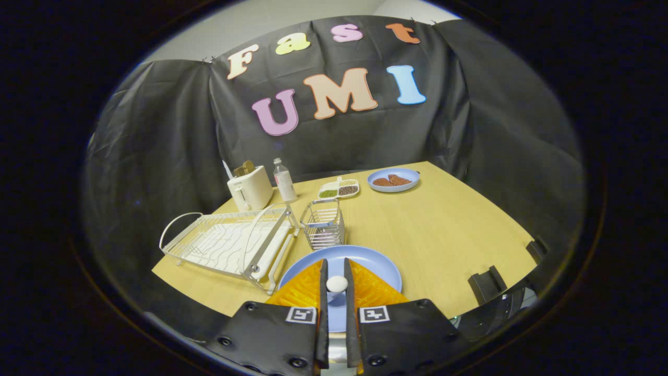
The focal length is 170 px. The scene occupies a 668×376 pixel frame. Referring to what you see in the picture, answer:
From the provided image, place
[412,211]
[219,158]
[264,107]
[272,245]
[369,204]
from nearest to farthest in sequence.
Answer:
[272,245] < [412,211] < [369,204] < [264,107] < [219,158]

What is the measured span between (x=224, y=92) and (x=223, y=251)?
1194 mm

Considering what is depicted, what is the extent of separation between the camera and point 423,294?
0.200 meters

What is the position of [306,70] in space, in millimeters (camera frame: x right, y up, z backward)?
(-173, 795, -691)

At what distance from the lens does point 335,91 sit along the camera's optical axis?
738 millimetres

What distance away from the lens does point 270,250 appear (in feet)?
1.159

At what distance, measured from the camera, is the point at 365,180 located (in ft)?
2.219

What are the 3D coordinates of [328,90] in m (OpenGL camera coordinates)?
(-0.048, 0.634, -0.738)

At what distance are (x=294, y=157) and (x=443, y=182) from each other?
2.575ft

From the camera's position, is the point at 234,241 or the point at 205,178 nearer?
the point at 234,241

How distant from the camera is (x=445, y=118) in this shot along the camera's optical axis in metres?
0.679

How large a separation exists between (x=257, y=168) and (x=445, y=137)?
3.116 ft

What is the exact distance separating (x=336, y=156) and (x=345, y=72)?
557mm

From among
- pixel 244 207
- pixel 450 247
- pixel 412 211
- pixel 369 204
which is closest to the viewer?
pixel 450 247

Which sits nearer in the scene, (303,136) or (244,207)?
(244,207)

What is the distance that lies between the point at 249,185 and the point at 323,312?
1.991 feet

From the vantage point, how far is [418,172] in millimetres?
635

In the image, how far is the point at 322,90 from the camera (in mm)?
743

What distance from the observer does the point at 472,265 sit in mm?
207

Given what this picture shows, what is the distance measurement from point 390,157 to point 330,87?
0.536 meters

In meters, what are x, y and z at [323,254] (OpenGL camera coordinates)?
(-0.027, -0.130, -0.309)

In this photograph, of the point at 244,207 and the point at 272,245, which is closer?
the point at 272,245

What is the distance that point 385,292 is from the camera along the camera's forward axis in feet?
0.280
